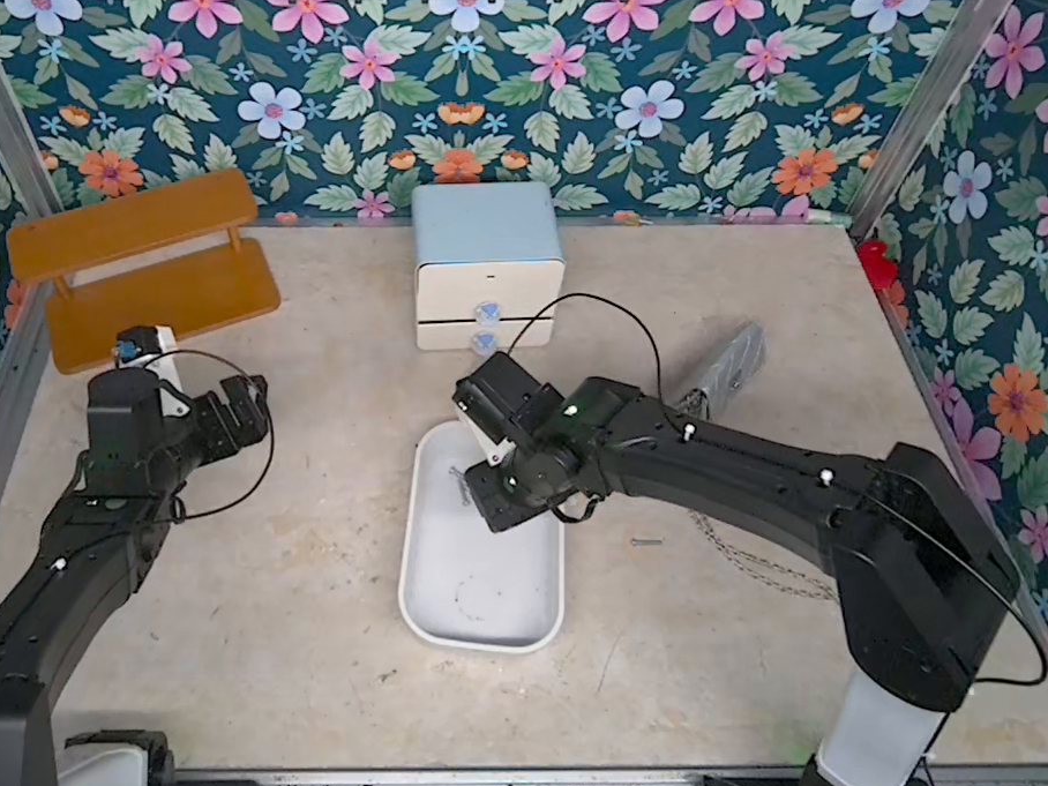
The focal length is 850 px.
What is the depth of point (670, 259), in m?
1.186
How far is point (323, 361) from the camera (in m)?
1.076
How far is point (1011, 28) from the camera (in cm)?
96.4
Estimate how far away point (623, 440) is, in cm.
60.5
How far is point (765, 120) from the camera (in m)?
1.140
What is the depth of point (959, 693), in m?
0.464
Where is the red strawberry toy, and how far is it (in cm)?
(881, 270), 119.5 cm
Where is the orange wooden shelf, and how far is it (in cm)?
(236, 282), 116.1 cm
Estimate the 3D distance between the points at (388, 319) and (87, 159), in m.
0.481
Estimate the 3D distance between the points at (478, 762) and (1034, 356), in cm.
74.3
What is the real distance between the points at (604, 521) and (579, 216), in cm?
49.0
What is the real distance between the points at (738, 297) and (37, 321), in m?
0.948
